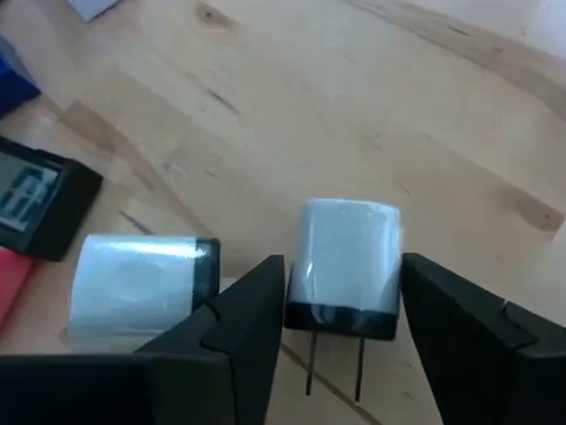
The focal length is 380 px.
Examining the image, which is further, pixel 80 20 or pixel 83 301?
pixel 80 20

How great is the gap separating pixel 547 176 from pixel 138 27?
0.171 metres

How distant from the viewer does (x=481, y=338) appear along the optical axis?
62mm

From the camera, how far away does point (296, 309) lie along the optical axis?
0.097m

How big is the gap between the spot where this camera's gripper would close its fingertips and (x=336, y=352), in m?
0.027

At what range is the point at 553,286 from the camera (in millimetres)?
112

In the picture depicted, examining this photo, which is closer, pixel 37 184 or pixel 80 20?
pixel 37 184

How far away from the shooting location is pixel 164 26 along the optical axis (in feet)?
0.545

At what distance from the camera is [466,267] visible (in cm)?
11.8

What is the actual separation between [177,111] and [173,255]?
69 mm

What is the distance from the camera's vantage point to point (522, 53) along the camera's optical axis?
5.33 inches

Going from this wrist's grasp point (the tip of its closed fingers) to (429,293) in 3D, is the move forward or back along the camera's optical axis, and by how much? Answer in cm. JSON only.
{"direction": "back", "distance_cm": 2.5}

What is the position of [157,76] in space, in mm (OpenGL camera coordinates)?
(-51, 55, -160)

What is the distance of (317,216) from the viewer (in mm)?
102

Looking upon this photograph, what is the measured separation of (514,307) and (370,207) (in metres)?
0.043

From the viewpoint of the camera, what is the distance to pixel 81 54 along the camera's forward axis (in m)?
0.169

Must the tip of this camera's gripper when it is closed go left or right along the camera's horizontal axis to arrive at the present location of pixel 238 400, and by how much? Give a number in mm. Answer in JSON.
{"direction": "left", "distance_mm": 27}

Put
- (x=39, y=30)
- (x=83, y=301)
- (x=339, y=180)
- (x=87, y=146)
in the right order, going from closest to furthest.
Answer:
(x=83, y=301)
(x=339, y=180)
(x=87, y=146)
(x=39, y=30)

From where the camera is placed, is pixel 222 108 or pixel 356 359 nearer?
pixel 356 359

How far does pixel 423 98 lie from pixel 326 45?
44 mm

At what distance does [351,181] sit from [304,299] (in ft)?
0.172

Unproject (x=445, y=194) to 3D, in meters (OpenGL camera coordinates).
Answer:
(0.055, 0.006, -0.126)

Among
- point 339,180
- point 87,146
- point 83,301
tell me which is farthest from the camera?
point 87,146

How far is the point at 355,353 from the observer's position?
0.384 ft

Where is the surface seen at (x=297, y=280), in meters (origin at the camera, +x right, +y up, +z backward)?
(0.004, -0.018, -0.099)

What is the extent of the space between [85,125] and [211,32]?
6.3 cm

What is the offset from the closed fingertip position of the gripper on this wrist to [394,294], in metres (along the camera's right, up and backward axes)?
(0.009, -0.003, 0.011)
